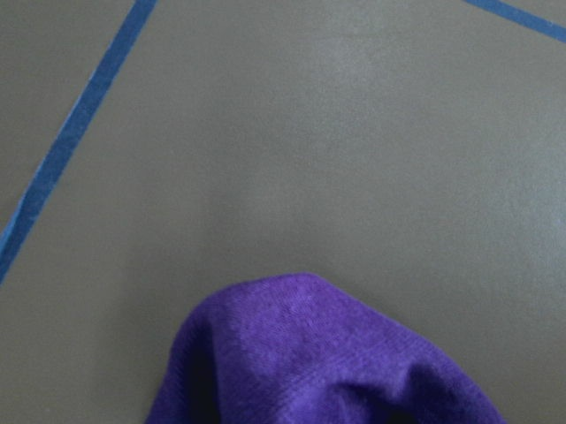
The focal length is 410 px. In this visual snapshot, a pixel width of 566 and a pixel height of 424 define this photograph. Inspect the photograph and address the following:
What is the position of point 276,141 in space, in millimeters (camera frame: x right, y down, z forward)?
(-4, -34, 203)

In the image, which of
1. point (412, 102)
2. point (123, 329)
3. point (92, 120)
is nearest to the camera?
point (123, 329)

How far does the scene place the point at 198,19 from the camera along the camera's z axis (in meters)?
0.214

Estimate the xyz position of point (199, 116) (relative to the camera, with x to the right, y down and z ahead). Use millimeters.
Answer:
(-42, -46, 201)

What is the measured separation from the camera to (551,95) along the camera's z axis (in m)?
0.232

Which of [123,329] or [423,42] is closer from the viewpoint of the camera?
[123,329]

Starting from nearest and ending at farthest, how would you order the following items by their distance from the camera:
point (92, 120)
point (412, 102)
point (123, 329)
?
point (123, 329) → point (92, 120) → point (412, 102)

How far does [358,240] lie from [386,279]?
0.022m

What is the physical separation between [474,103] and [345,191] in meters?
0.092

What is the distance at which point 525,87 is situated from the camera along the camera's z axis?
23.1 cm

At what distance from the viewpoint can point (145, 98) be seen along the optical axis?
19.9cm

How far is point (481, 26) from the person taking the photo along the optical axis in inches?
9.36

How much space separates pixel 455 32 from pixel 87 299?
0.237 m

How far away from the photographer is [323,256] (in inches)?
7.54

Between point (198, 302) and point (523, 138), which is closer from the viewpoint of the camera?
point (198, 302)

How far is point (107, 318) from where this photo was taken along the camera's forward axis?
0.172 m

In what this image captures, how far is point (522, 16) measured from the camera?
244 mm

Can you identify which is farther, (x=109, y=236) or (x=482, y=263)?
(x=482, y=263)

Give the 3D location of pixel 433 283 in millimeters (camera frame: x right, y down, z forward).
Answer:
(72, 35, 195)

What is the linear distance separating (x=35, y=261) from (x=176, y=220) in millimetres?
61

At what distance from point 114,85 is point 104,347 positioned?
0.122m

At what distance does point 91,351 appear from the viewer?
0.169 m

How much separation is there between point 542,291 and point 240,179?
159 mm
